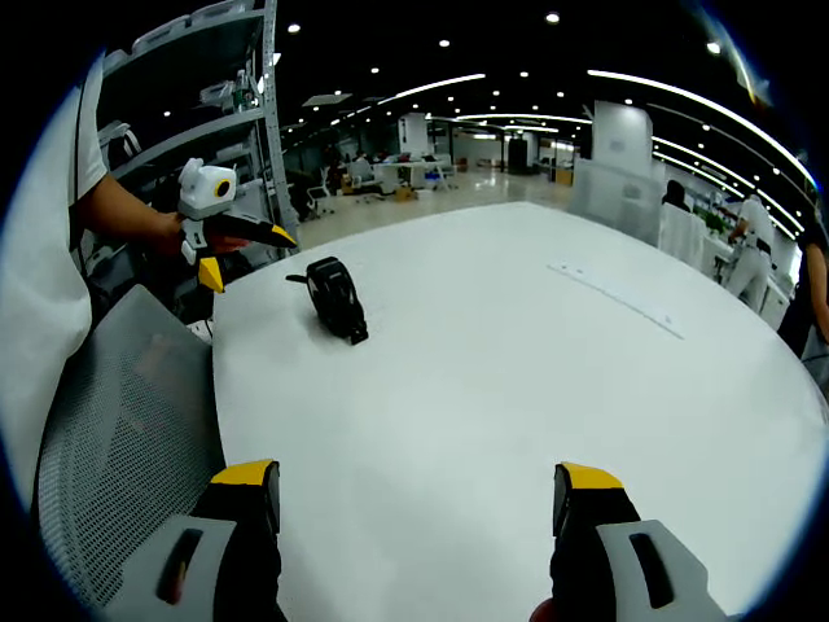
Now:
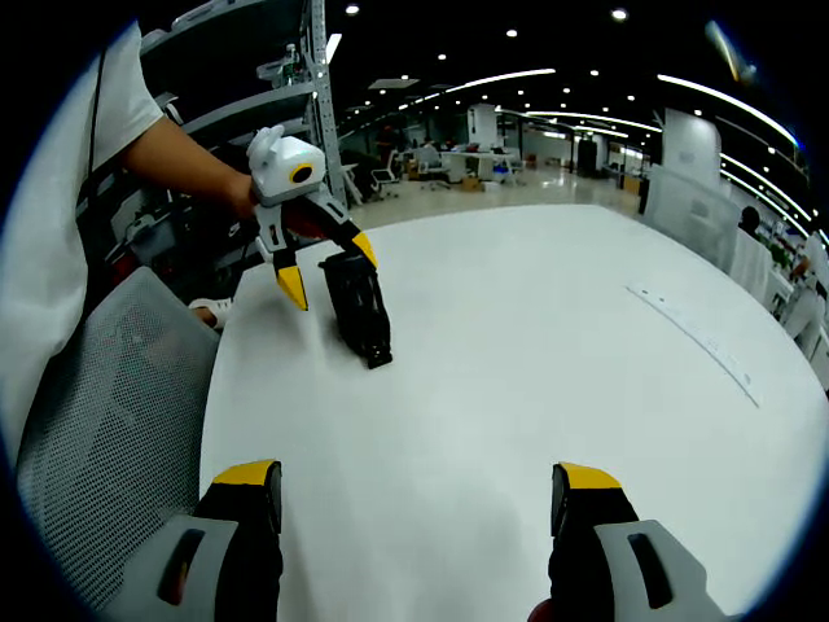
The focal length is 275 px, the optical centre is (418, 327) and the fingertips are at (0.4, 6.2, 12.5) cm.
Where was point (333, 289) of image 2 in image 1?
[314, 294]
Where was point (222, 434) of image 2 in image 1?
[237, 434]
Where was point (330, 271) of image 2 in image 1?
[313, 277]
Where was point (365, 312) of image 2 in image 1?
[345, 306]
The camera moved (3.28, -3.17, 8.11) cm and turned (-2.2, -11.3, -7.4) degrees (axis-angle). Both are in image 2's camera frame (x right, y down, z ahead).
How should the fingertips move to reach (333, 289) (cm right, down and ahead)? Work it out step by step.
Match in image 1: (314, 294)
Lens distortion: small
Without the rotation = (314, 294) rotated by (2.2, 11.3, 7.4) degrees = (377, 276)
Parallax in x = 377 - 333 = 44 px
Pixels from centre = 377 - 418 = -41 px
Depth = (focal length * move right - pixels from centre * move ahead) / parallax = (275 * 3.28 - (-41) * 8.11) / 44 = (902 - (-332.51)) / 44 = 1234.51 / 44 = 28.1 cm
Right of the camera ~ -9.1 cm
Down from the camera ~ -4.1 cm
From the fingertips = (right, down, depth) - fingertips = (-9.1, -4.1, 28.1) - (0.4, 6.2, 12.5) = (-9.5, -10.3, 15.6) cm
Between the fingers? no
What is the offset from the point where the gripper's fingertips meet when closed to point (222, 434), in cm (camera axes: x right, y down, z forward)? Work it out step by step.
Match in image 1: (237, 434)
Lens distortion: too large to triangulate
Estimated depth ~ 20.0 cm
Right of the camera ~ -18.9 cm
Down from the camera ~ 10.3 cm
From the fingertips = (right, down, depth) - fingertips = (-18.9, 10.3, 20.0) - (0.4, 6.2, 12.5) = (-19.3, 4.1, 7.5) cm
Between the fingers? no
